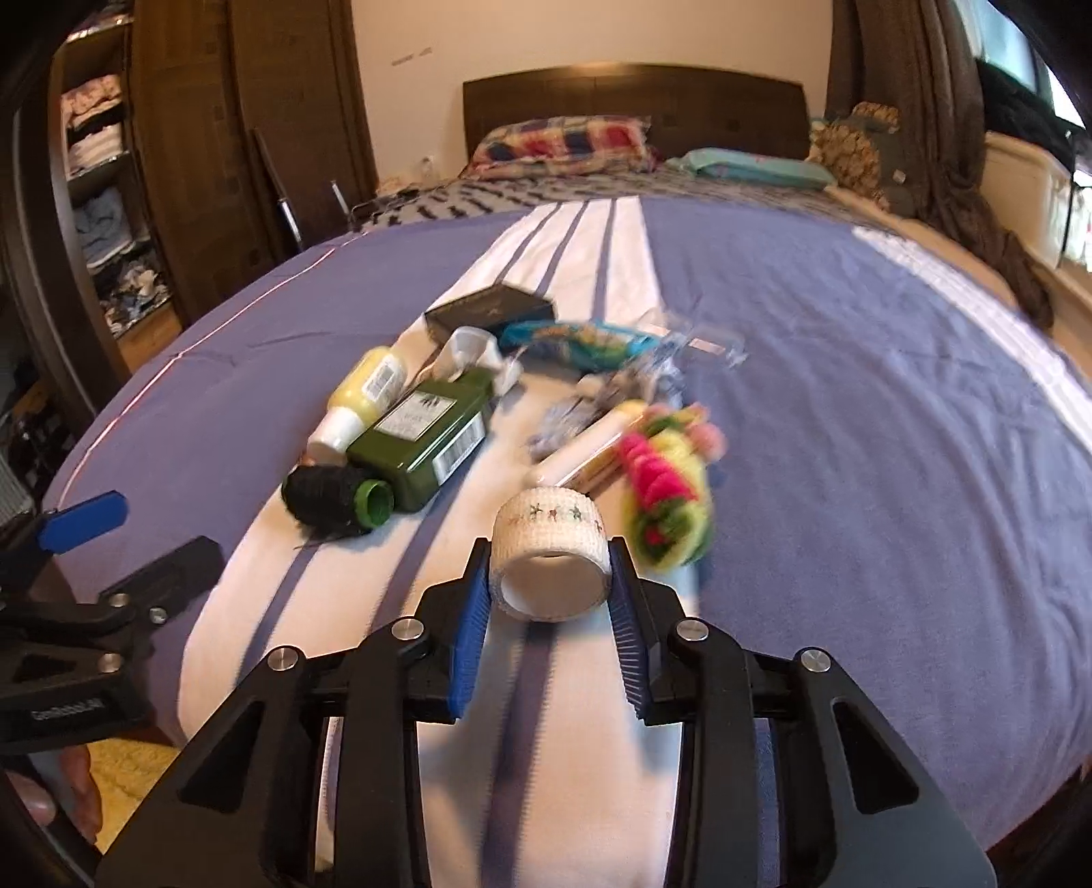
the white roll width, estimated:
1.2 in
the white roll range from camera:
4.3 in
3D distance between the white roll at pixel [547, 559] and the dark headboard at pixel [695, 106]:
74.3 in
